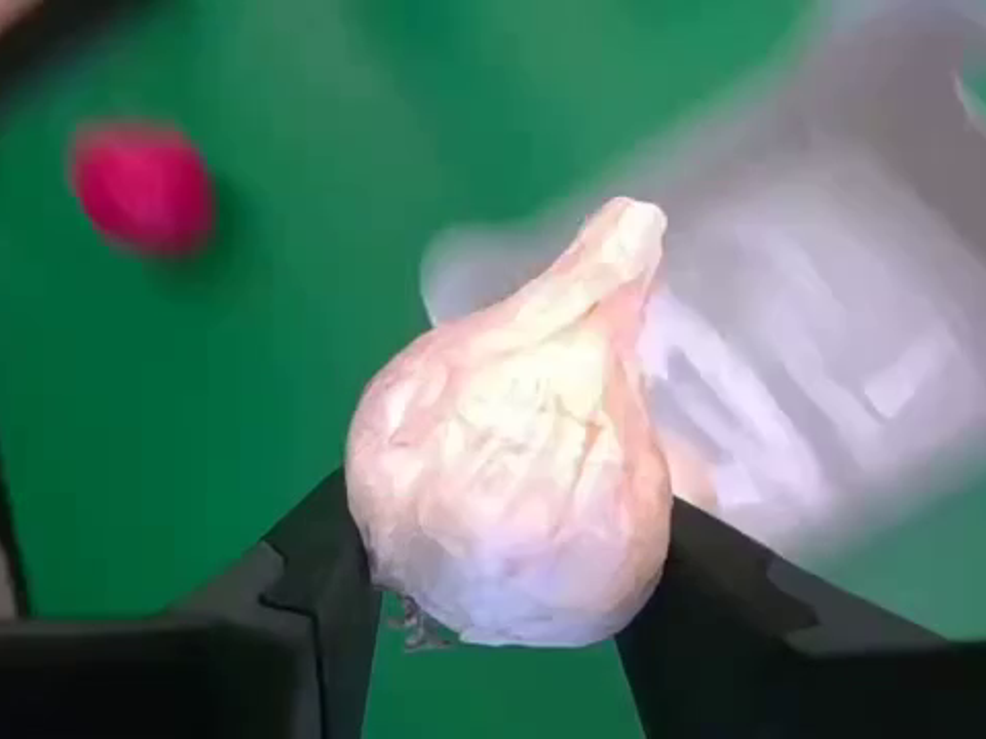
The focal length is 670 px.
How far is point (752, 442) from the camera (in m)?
0.261
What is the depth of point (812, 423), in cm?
25.6
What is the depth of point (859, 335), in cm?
25.8
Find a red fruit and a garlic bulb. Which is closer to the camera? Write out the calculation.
Red fruit: pixel (142, 187), depth: about 33.1 cm
Garlic bulb: pixel (508, 479), depth: about 7.3 cm
Comparison: 7.3 < 33.1
Closer: garlic bulb
